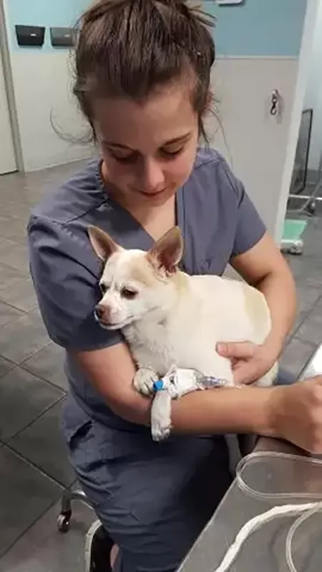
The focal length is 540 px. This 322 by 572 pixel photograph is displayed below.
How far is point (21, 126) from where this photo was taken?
4254 millimetres

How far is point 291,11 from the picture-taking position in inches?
79.7

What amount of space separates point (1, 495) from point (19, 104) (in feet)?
11.5

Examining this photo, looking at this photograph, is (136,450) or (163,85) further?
(136,450)

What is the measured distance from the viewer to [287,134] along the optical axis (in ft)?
7.18

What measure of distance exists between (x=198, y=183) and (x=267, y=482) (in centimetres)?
46

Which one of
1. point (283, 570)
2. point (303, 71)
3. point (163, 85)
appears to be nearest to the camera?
point (283, 570)

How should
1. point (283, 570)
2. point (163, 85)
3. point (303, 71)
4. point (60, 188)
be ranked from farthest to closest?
point (303, 71) > point (60, 188) > point (163, 85) > point (283, 570)

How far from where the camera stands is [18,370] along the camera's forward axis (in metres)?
1.82

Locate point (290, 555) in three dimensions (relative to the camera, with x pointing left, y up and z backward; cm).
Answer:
(-11, -23, -46)

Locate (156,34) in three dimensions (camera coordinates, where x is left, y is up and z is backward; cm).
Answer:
(1, 28, -60)

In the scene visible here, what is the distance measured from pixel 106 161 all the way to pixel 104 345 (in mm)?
238

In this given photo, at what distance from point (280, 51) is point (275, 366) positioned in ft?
5.43

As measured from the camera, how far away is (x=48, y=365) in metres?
1.84

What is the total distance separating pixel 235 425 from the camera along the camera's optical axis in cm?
64

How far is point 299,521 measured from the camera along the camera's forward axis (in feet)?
1.61

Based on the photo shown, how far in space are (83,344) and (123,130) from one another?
0.27m

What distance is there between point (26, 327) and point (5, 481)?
0.79m

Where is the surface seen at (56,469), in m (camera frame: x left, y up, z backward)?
(0.28, -0.49, -1.42)

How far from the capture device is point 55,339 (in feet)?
2.32

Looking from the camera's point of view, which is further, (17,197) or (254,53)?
(17,197)

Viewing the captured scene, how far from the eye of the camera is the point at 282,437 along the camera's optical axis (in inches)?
23.2

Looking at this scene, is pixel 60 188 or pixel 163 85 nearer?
pixel 163 85
